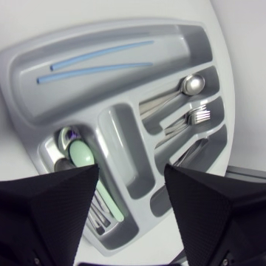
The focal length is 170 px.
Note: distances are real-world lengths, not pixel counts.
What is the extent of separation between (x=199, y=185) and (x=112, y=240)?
21.0 centimetres

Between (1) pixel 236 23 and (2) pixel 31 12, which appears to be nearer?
(2) pixel 31 12

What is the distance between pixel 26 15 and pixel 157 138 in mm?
229

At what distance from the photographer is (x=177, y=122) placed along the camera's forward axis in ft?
0.998

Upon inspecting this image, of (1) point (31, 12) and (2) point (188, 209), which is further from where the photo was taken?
(1) point (31, 12)

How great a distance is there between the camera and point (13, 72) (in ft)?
0.408

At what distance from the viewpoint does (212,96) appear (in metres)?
0.294

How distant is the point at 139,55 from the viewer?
241 mm

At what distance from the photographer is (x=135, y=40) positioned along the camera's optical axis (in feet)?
0.760

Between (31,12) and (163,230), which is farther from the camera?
(163,230)

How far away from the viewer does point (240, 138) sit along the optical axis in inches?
26.74

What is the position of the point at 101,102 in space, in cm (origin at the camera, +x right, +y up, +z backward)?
(-3.1, 3.0, -16.4)

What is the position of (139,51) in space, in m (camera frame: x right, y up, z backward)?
(0.011, 0.128, -0.241)

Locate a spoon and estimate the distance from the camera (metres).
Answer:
(191, 84), 0.301 metres

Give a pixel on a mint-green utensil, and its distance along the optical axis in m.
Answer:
(81, 155), 0.180 m

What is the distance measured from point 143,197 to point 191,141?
15.2 centimetres

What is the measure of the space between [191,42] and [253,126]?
0.527 m

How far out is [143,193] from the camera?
21.7 centimetres

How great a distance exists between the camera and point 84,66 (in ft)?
0.619
